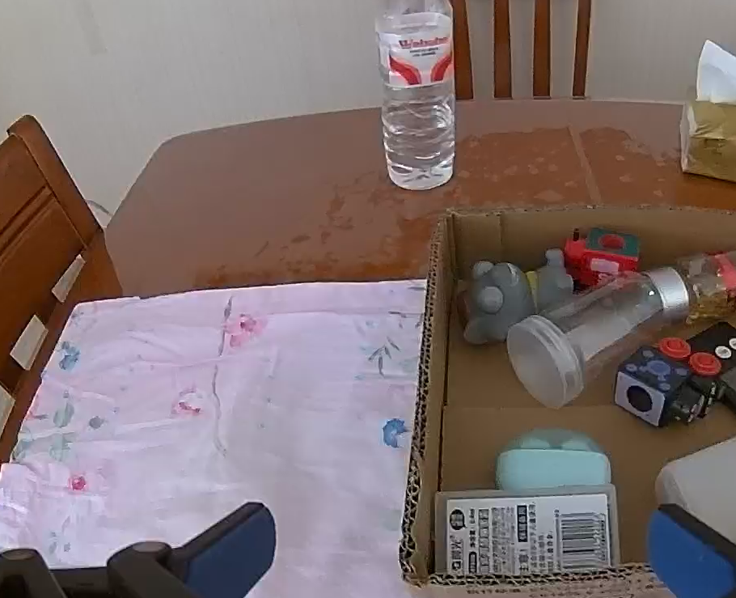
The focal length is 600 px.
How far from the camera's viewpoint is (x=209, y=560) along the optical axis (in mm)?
107

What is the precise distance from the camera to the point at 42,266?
1.780 ft

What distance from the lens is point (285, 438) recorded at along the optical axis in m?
0.358

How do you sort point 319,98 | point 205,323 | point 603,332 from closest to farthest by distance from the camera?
point 603,332
point 205,323
point 319,98

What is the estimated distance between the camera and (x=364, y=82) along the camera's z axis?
50.61 inches

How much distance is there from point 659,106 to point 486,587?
1.910 feet

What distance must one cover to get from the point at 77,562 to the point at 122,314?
21.0cm

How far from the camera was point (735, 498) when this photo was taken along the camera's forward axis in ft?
0.746

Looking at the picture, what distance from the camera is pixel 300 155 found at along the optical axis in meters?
0.604

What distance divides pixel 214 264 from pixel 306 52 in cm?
90.3

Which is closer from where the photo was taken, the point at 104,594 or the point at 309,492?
the point at 104,594

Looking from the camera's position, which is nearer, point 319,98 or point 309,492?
point 309,492

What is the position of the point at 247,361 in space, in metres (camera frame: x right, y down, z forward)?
(-0.084, 0.041, 0.408)

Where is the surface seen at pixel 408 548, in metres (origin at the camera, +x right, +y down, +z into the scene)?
(0.014, 0.098, 0.224)

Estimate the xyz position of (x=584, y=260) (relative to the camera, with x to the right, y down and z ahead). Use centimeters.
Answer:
(13.3, -2.5, 35.8)

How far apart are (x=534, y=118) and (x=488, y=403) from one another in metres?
0.378

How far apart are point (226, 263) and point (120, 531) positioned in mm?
241

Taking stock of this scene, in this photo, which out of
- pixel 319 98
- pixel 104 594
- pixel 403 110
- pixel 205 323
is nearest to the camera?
pixel 104 594

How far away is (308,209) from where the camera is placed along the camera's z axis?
0.532m

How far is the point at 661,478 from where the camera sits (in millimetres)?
255

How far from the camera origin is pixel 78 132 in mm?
1410

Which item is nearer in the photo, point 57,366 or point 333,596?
point 333,596

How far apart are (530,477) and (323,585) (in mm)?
121
